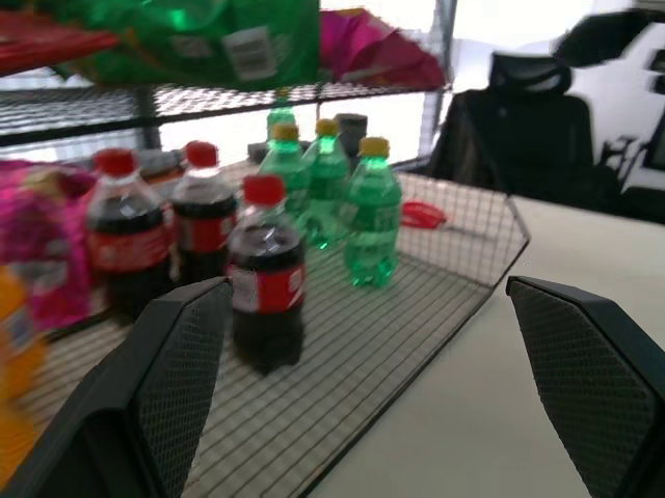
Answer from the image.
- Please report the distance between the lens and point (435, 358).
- around 34.9 centimeters
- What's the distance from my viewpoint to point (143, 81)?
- around 22.1 centimeters
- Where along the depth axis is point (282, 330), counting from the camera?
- around 31.8 centimeters
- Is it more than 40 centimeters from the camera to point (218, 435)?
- no
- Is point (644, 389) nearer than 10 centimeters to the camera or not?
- yes
